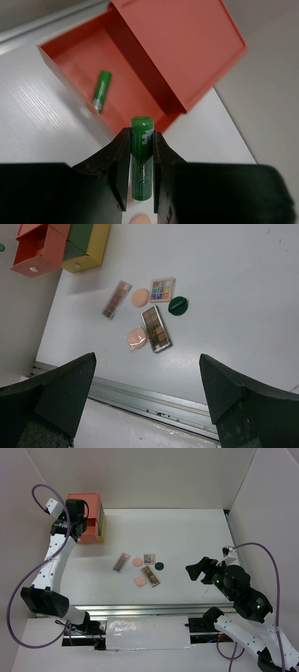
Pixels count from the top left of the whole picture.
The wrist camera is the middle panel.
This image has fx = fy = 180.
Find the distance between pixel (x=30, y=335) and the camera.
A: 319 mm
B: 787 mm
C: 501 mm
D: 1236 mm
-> B
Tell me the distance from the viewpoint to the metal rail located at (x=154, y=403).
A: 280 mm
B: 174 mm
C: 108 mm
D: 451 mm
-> D
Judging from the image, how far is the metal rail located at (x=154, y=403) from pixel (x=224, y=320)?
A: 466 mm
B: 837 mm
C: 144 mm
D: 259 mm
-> D
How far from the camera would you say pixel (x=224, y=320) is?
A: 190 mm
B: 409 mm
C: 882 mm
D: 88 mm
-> B
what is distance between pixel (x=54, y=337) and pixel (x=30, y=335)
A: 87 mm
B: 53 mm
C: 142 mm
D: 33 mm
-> C
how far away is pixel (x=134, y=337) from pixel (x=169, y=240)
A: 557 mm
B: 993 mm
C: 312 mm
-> C
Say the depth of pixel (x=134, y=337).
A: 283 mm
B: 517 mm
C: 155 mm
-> B
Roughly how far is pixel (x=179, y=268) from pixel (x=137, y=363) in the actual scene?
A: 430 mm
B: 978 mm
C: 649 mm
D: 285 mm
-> D
